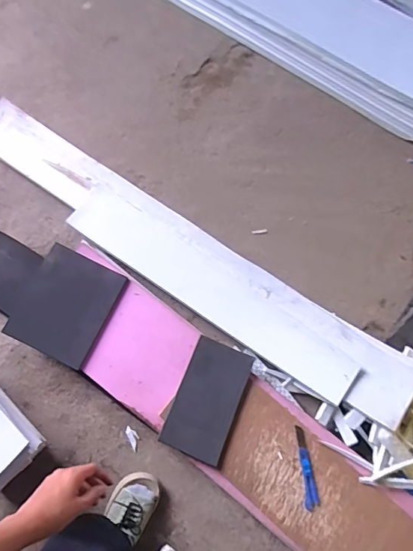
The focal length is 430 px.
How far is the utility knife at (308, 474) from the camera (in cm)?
101.8
